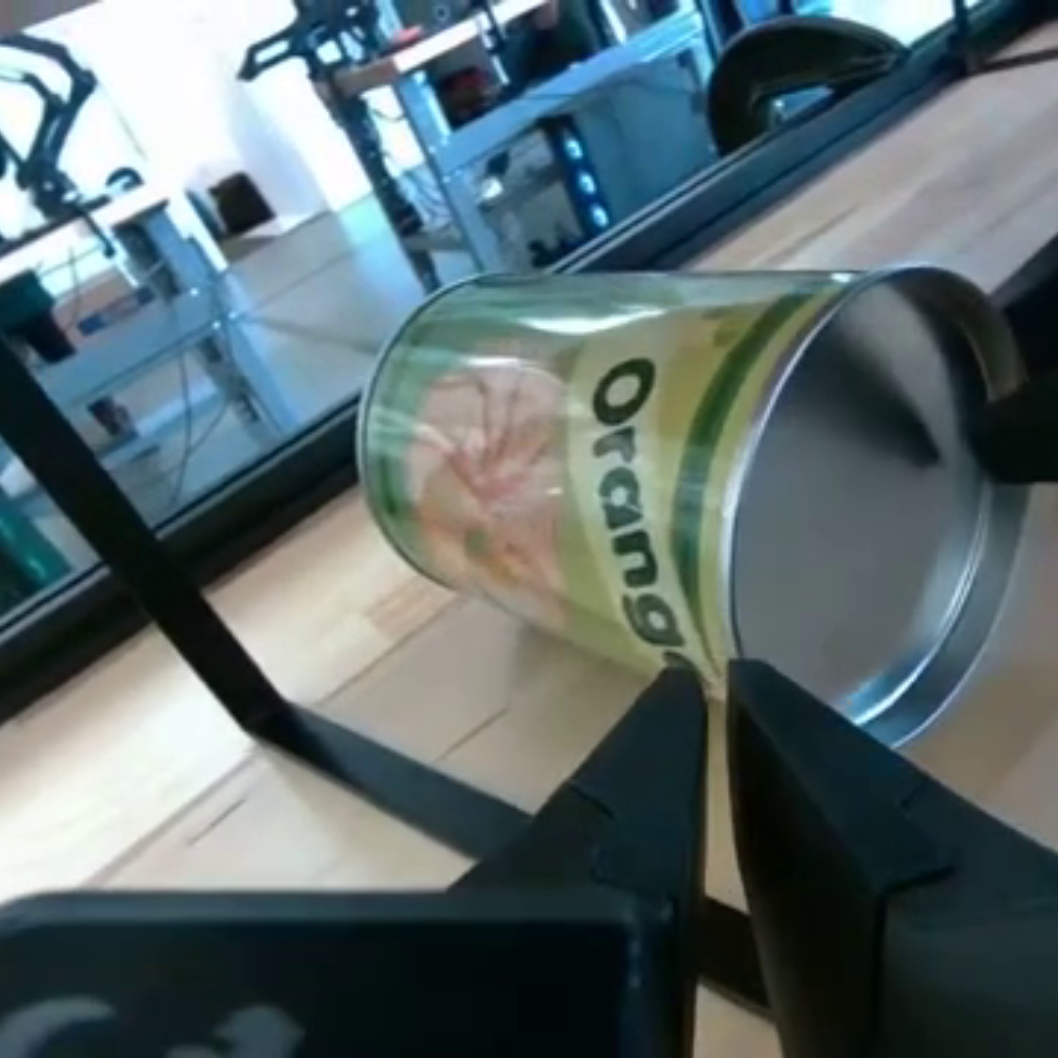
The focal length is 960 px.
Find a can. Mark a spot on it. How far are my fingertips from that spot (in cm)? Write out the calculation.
Where the fingertips would meet: pixel (709, 705), depth ≈ 11.0 cm
Can: pixel (665, 465), depth ≈ 11.8 cm
Forward = object depth - fingertip depth = 11.8 - 11.0 = 0.8 cm
Right of the fingertips ≈ -0.5 cm
Down from the fingertips ≈ -2.8 cm
Straight-line distance = sqrt(forward^2 + right^2 + down^2) = sqrt(0.8^2 + (-0.5)^2 + (-2.8)^2) = 3.0 cm
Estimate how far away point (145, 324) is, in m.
2.816
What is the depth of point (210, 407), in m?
3.035
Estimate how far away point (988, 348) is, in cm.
13.9
